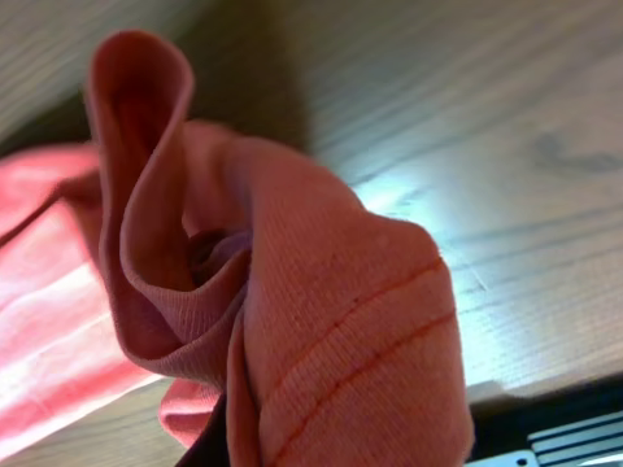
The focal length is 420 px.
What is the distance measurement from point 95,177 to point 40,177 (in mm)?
23

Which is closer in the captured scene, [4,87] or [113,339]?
[4,87]

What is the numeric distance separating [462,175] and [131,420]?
279mm

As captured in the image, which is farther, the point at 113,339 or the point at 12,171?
the point at 113,339

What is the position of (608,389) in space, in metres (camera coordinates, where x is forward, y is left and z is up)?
(0.297, -0.199, -0.106)

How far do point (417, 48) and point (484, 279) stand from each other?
0.130m

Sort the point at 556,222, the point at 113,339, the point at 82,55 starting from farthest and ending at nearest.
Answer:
the point at 113,339 > the point at 556,222 > the point at 82,55

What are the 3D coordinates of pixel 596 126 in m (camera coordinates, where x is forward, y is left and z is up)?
(0.185, -0.120, 0.045)

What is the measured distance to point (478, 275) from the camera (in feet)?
0.760

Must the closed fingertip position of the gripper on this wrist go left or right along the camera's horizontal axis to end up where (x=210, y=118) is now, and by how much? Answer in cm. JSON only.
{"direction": "left", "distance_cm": 3.5}

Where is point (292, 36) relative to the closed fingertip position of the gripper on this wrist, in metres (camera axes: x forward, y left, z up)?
(0.061, 0.000, 0.107)

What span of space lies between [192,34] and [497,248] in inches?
6.89

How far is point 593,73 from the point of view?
0.171 meters

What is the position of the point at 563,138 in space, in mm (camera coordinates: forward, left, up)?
(187, -108, 41)

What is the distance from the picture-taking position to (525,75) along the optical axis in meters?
0.170

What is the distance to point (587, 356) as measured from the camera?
0.909 feet

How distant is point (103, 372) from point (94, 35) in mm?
192

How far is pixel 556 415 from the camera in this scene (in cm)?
29.8

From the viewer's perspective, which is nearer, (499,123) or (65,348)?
(499,123)

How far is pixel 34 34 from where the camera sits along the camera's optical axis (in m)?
0.148

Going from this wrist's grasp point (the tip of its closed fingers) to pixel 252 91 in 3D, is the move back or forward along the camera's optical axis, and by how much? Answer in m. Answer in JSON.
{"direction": "forward", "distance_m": 0.071}

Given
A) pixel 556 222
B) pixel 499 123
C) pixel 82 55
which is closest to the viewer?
pixel 82 55

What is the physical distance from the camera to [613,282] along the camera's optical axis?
239 millimetres

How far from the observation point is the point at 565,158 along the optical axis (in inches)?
7.60

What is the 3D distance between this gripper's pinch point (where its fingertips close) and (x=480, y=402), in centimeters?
25.7

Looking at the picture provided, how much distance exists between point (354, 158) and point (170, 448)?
0.901ft

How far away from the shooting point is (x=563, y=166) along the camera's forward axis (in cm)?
19.5
